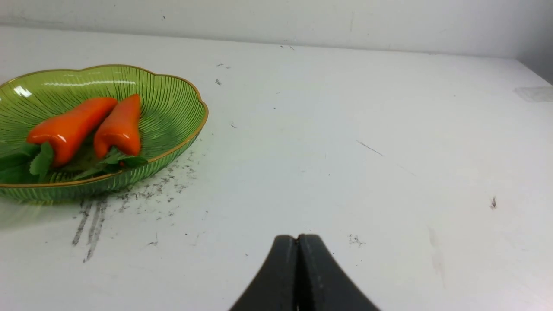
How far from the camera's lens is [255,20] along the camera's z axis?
70.3 centimetres

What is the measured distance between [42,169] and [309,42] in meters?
0.510

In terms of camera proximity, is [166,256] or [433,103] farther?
[433,103]

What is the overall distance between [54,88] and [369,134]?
0.374m

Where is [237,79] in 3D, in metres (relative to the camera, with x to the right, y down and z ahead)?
(-0.071, -0.124, 0.583)

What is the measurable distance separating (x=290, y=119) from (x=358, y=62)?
24.6 centimetres

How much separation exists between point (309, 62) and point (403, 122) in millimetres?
224

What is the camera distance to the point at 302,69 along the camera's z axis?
631 mm

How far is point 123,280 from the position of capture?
0.917 feet

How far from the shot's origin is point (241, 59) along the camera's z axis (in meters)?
0.652

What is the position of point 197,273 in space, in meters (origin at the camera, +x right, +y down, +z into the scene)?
(-0.064, 0.081, 0.288)

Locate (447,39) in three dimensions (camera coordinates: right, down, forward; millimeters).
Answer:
(293, -222, 711)

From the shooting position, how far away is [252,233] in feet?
1.067

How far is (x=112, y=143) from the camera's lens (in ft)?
1.186

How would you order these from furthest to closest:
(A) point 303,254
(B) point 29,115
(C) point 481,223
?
(B) point 29,115
(C) point 481,223
(A) point 303,254

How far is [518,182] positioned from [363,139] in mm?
166

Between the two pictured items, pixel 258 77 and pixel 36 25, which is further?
pixel 36 25

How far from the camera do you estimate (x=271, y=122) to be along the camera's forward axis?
48.5 cm

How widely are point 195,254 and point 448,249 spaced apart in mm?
204

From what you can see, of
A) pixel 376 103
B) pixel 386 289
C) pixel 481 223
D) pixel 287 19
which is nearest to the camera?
pixel 386 289

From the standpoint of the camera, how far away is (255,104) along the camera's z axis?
521 millimetres

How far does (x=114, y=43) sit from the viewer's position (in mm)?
679

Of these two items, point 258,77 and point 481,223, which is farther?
point 258,77
